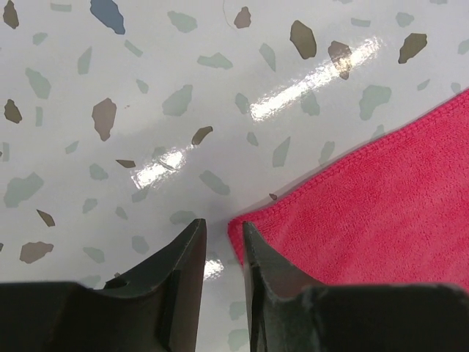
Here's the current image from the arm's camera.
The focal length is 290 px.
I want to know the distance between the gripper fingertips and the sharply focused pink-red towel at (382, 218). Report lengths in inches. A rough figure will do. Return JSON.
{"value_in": 4}
